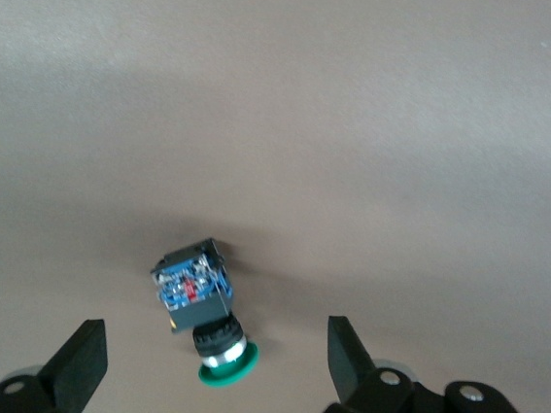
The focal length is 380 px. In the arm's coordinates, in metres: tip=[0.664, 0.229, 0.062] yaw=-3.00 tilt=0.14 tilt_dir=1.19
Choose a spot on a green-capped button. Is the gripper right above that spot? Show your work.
Green-capped button: at (203, 302)
Where the gripper would land: (234, 260)
Error right in the picture ≈ -0.015 m
Error up in the picture ≈ -0.013 m
Picture right, in the arm's axes = (cos(yaw), sin(yaw)) = (cos(-3.00), sin(-3.00)) = (-0.990, -0.141)
Picture up, in the arm's axes = (-sin(yaw), cos(yaw)) = (0.141, -0.990)
Move = error right × picture right + error up × picture up = -0.015 × (-0.990, -0.141) + (-0.013) × (0.141, -0.990) = (0.013, 0.015) m
New position = tip + move = (0.664, 0.229) + (0.013, 0.015) = (0.677, 0.244) m
Distance to move = √(0.013² + 0.015²) = 0.01985 m
Lined up (within 0.02 m)? 0.01985 < 0.02, so yes
